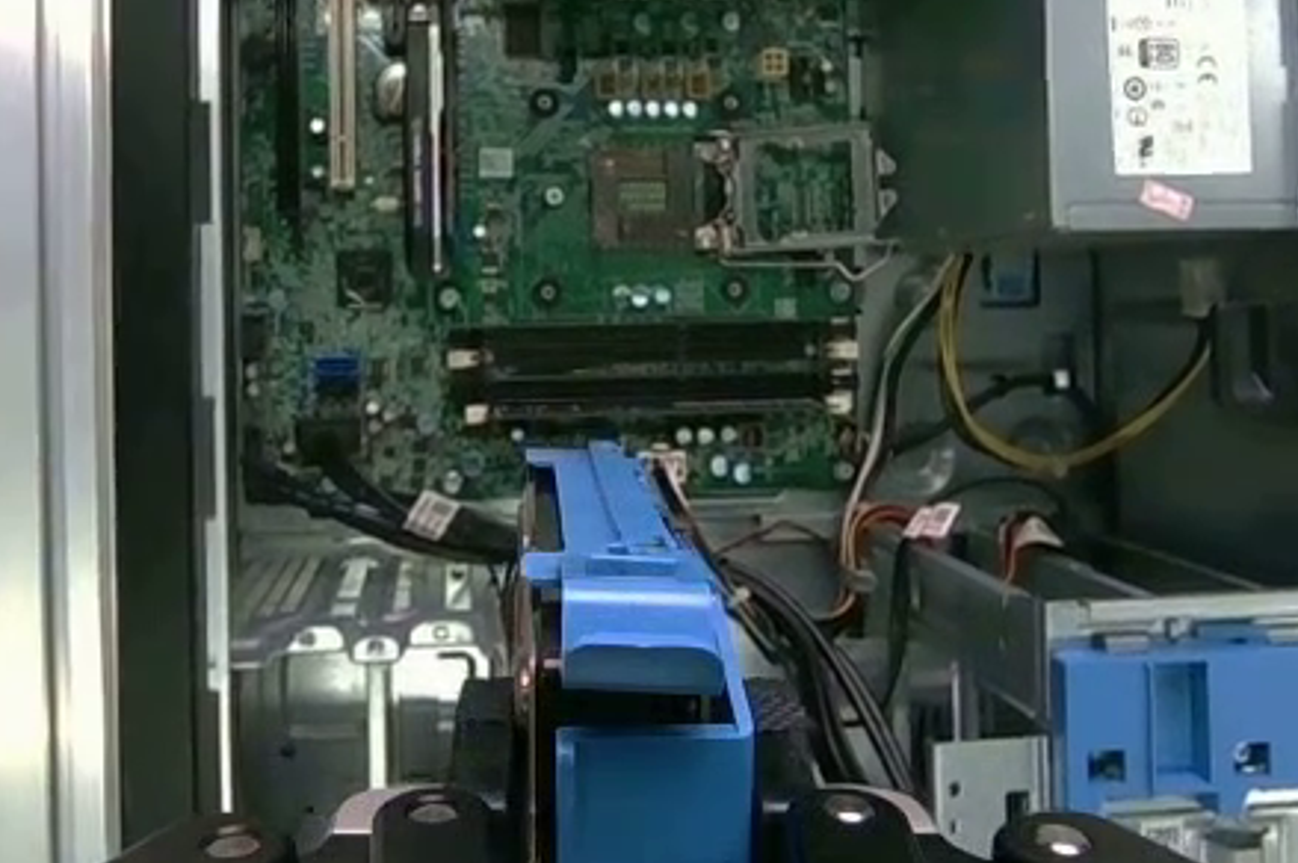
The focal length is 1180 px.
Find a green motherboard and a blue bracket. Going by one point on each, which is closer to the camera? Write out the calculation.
Green motherboard: pixel (640, 261), depth ≈ 46.7 cm
Blue bracket: pixel (1210, 719), depth ≈ 32.2 cm
Comparison: 32.2 < 46.7
Closer: blue bracket
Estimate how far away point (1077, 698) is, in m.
0.320
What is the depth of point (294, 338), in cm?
45.4
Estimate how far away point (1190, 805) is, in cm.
33.0
